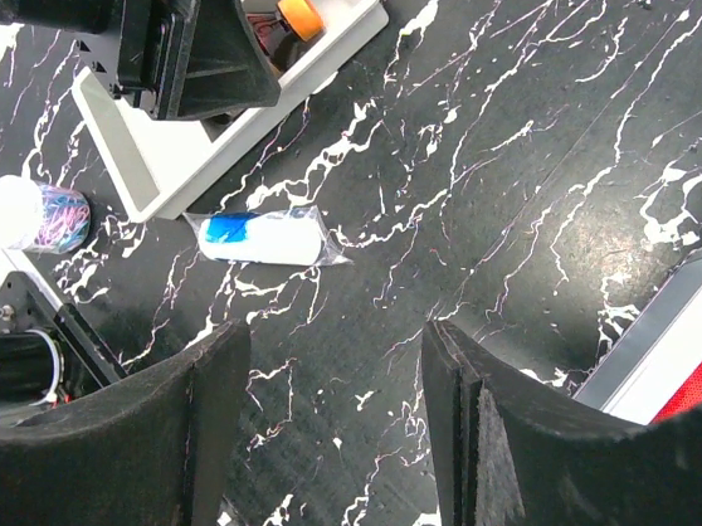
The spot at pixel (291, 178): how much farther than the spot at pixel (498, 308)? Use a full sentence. Taking the spot at pixel (498, 308) as the reference, the spot at pixel (291, 178) is farther away by 6.6 centimetres.
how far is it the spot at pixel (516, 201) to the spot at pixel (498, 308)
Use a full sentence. Between the spot at pixel (516, 201) and the spot at pixel (498, 308), the distance is 6.2 centimetres.
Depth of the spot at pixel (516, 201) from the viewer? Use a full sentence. In camera coordinates, the spot at pixel (516, 201) has a depth of 28.1 centimetres.
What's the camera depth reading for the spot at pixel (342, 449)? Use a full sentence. The photo places the spot at pixel (342, 449) at a depth of 31.7 centimetres.
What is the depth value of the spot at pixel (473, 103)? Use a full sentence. In this image, the depth of the spot at pixel (473, 103) is roughly 29.6 centimetres.
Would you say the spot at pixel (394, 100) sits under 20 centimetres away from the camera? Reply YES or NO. NO
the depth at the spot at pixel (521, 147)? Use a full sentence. In camera coordinates, the spot at pixel (521, 147) has a depth of 28.2 centimetres.
